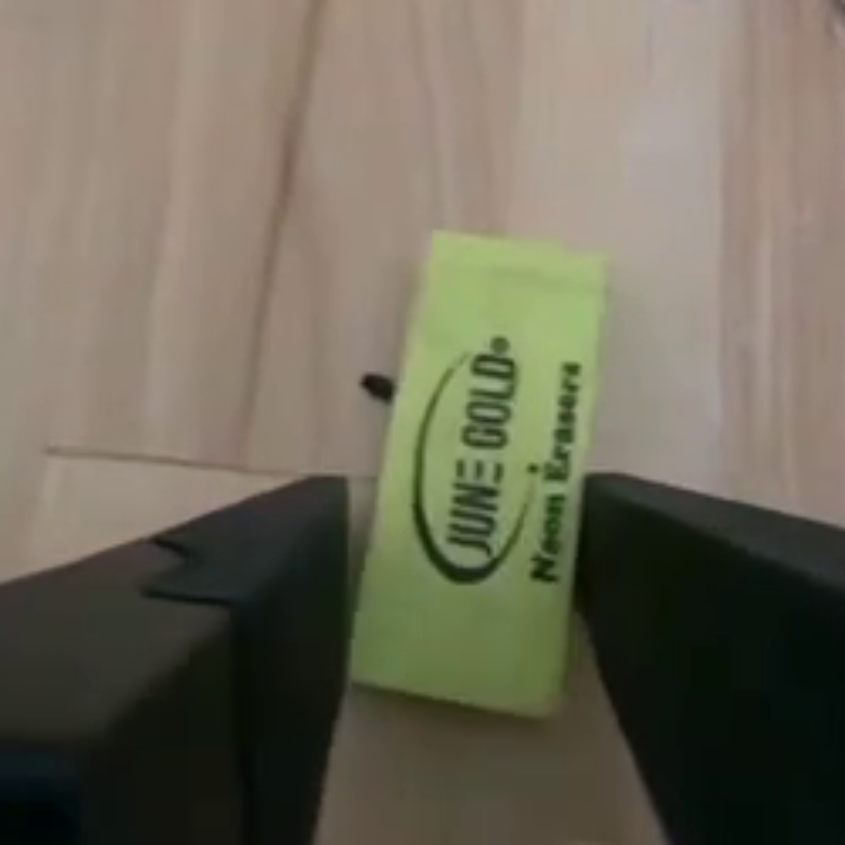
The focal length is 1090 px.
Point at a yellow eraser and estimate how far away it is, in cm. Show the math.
Position in the image: (478, 474)
Edge pixels: (450, 701), (525, 240)
Size in pixels = sqrt((525 - 450)^2 + (701 - 240)^2) = 467 px
Real size: about 4.6 cm
Depth = focal length * real size / size in pixels = 1090 * 4.6 / 467 = 10.7 cm
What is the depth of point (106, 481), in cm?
10.8
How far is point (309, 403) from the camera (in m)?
0.111
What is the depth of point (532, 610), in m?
0.102
